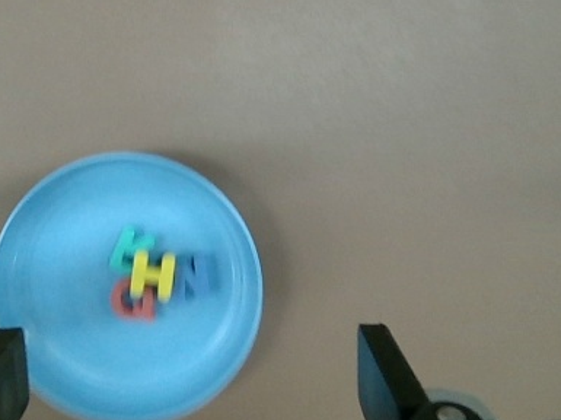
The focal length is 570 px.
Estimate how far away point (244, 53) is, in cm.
42.5
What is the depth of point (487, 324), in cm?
42.7
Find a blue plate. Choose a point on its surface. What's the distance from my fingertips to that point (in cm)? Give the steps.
Where the fingertips would meet: at (193, 333), depth ≈ 16.4 cm
Blue plate: at (112, 369), depth ≈ 42.5 cm
Ahead = object depth − fingertip depth = 42.5 − 16.4 = 26.1 cm
Right of the fingertips ≈ -7.8 cm
Down from the fingertips ≈ 12.3 cm
Distance = √(ahead² + right² + down²) = √(26.1² + (-7.8)² + 12.3²) = 29.9 cm
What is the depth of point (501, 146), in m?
0.422
